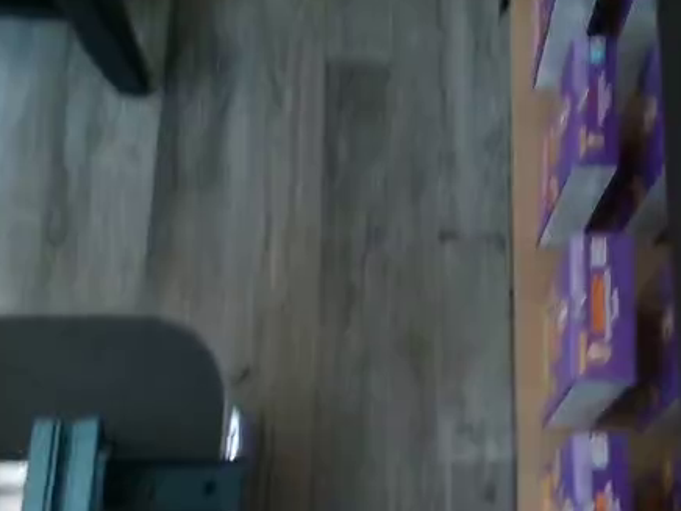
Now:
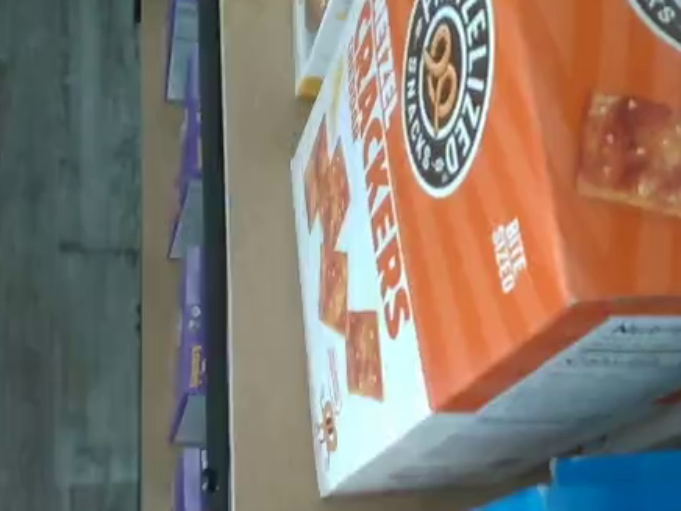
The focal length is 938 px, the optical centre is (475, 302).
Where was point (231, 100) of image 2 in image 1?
out of view
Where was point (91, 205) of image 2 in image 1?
[465, 197]
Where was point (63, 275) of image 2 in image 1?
[442, 263]
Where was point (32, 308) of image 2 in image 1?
[417, 293]
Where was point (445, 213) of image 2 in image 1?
out of view
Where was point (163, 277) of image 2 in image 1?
[533, 265]
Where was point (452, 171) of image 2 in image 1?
out of view
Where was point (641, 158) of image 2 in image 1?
out of view
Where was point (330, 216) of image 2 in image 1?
out of view
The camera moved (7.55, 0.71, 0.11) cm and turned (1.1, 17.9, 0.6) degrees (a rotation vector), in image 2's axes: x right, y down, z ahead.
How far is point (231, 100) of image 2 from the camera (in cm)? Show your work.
Same point in image 1: out of view, so can't triangulate
Depth by eye ~ 39.2 cm
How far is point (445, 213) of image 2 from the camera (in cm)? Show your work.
Same point in image 1: out of view, so can't triangulate
Depth by eye ~ 21.7 cm
